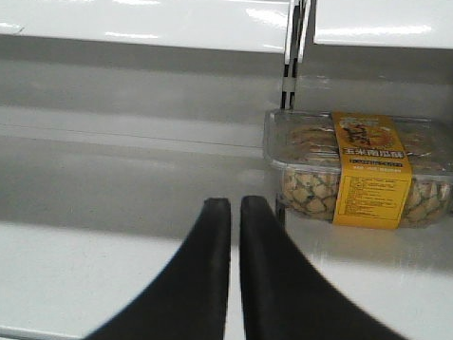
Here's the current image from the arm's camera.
Operator: Quick check: fingertips to the yellow label at column 376, row 167, along the approach axis, how far?
Robot: 34.1 centimetres
Operator: need to line the fingers up with the yellow label at column 376, row 167, which way, left or right?
Robot: right
